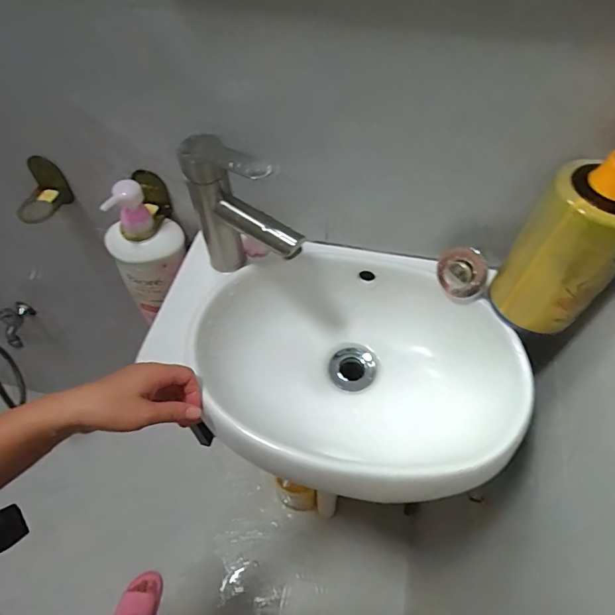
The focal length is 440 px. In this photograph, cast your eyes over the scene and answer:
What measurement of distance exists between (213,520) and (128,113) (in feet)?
3.603

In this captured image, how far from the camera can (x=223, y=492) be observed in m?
1.258

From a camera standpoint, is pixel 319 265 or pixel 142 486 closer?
pixel 319 265

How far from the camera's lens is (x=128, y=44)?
0.350 m

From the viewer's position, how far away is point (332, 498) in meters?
1.190

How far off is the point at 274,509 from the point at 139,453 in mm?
425

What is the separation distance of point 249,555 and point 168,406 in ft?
3.208

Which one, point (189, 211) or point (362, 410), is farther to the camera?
point (189, 211)

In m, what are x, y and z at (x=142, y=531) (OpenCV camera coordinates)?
(-0.461, 0.624, 1.216)

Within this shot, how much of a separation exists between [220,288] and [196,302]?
0.106ft

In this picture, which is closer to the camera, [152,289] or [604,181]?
[604,181]

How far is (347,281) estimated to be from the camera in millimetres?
558

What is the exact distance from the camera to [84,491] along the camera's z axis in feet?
4.078

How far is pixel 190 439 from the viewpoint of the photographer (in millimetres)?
1282

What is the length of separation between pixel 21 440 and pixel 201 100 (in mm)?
379

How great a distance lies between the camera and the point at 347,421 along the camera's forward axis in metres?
0.524

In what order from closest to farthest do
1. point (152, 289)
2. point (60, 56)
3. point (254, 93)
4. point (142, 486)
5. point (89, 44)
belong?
1. point (89, 44)
2. point (60, 56)
3. point (254, 93)
4. point (152, 289)
5. point (142, 486)

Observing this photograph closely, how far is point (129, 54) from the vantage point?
374mm

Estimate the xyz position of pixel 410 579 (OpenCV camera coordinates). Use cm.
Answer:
(25.8, 68.2, 109.3)

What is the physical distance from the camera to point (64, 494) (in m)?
1.232

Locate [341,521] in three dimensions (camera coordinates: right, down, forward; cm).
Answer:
(9.3, 58.6, 119.2)

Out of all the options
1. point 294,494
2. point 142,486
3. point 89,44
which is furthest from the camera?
point 142,486

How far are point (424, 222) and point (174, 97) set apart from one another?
325 millimetres
